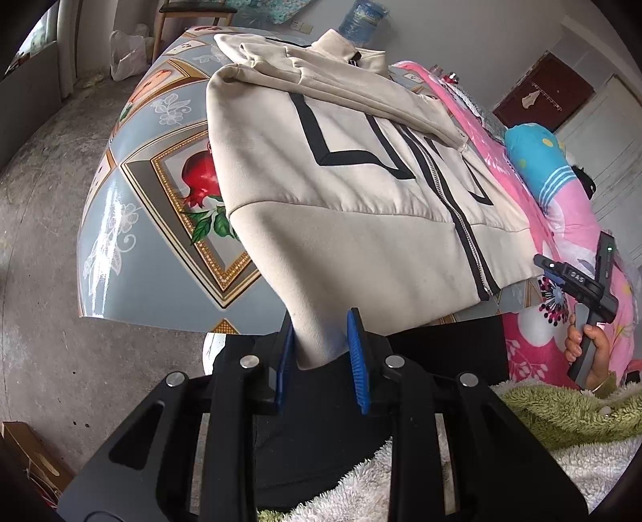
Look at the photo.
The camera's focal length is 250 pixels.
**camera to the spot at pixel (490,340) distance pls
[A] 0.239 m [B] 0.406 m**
[A] 0.239 m

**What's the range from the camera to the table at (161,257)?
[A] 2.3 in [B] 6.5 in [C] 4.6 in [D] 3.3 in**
[C] 4.6 in

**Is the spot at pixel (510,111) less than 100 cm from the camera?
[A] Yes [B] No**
[B] No

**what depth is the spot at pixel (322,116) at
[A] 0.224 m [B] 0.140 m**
[A] 0.224 m

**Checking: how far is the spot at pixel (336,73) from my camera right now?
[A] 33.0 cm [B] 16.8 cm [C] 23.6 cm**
[A] 33.0 cm

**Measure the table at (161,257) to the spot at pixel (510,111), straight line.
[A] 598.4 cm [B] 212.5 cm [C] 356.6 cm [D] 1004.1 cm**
[C] 356.6 cm

